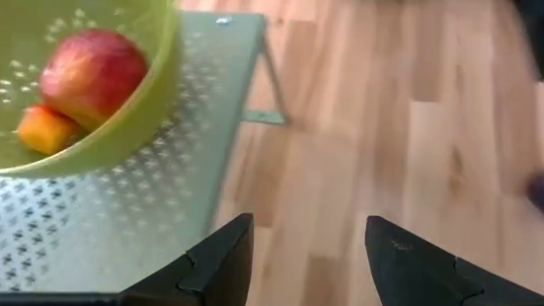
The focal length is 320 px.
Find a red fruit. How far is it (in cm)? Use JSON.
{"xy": [96, 69], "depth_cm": 17.5}
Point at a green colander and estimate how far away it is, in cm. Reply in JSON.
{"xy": [15, 28], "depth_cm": 21.5}
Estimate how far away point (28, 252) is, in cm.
20.9
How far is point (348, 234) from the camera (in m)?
0.329
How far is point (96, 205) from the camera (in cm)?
21.3
